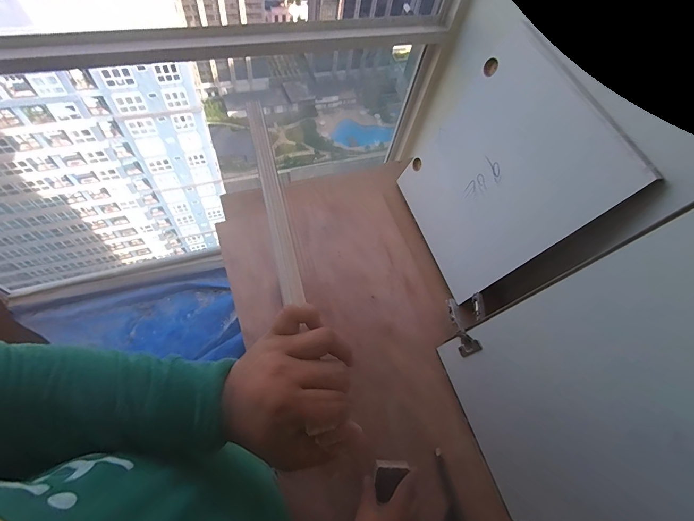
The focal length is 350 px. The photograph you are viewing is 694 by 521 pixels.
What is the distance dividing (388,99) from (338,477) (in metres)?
1.07

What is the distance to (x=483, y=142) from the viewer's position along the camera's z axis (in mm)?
771

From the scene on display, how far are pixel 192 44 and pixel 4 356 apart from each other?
727 millimetres

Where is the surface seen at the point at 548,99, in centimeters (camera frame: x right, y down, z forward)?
(38.0, -30.4, 66.3)

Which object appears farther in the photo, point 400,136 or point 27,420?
point 400,136

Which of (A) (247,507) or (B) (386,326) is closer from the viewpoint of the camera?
(A) (247,507)

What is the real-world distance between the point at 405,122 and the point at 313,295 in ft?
2.30

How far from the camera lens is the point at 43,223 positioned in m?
1.10

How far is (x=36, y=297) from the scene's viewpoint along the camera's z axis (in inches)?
52.61

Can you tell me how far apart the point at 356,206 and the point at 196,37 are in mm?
513

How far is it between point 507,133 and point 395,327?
0.48 meters

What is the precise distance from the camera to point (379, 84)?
1.13 m

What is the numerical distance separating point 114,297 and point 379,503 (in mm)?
1311

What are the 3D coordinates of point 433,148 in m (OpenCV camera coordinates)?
(0.222, -0.285, 0.895)

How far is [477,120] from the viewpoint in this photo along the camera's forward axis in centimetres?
77.7

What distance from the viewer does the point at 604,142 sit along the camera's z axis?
589 mm

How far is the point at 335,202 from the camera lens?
0.94 metres

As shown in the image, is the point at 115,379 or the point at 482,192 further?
the point at 482,192

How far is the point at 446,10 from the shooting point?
2.842 feet

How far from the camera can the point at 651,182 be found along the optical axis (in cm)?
52.6

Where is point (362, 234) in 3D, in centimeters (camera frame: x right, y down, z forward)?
(4.0, -6.9, 92.2)

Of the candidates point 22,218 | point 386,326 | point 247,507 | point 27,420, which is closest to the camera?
point 27,420

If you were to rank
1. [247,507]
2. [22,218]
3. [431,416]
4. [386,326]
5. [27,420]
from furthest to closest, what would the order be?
[22,218], [386,326], [431,416], [247,507], [27,420]
